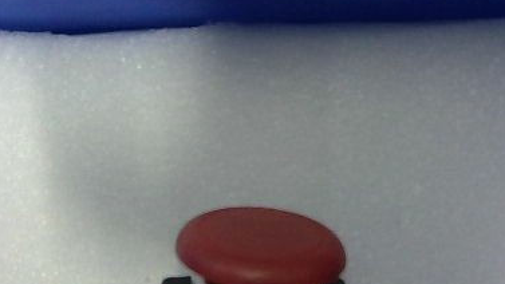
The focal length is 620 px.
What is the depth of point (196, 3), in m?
0.191
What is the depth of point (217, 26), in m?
0.204
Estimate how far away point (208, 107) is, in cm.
20.7
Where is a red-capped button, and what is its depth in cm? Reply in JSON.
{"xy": [256, 256], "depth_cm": 13.5}
